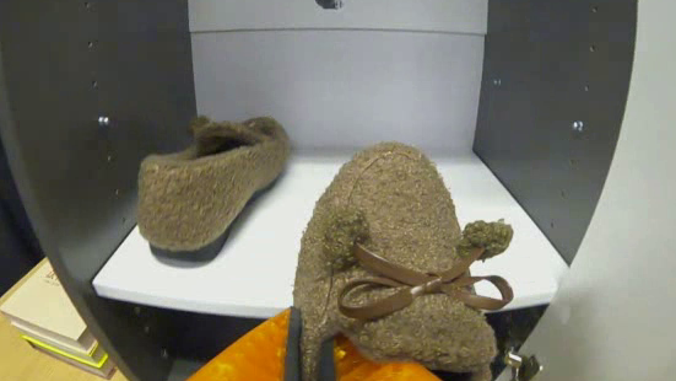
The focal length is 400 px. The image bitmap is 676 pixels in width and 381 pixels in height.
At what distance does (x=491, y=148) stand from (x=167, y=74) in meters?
0.35

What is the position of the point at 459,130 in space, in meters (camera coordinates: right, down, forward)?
(0.151, -0.081, 0.475)

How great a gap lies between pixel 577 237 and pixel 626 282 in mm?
81

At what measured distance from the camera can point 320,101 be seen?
44.6cm

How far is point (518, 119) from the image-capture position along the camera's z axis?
35.9 cm

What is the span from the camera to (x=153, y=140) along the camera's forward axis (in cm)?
31.4

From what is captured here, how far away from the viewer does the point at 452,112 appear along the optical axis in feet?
1.51

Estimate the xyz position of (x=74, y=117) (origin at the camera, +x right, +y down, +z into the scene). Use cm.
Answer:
(-15.9, -4.7, 20.2)

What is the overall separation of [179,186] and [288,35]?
0.26m

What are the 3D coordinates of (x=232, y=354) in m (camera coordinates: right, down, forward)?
(-0.032, 0.060, 0.115)

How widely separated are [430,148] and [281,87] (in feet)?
0.65

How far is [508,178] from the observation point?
1.267 feet

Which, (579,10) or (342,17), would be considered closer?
(579,10)

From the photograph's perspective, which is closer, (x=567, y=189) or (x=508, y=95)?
(x=567, y=189)

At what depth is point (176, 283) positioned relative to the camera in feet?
0.78

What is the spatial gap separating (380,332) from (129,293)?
181 mm

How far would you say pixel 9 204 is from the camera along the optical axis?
2.355ft

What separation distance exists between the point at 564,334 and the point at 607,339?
4.9 centimetres

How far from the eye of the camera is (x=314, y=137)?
18.48 inches

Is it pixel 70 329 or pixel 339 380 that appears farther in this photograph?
pixel 70 329

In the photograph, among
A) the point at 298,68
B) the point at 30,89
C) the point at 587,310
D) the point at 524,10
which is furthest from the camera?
the point at 298,68

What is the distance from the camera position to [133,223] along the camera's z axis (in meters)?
0.28

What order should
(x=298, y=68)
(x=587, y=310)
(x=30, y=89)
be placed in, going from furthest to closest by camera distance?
(x=298, y=68)
(x=587, y=310)
(x=30, y=89)
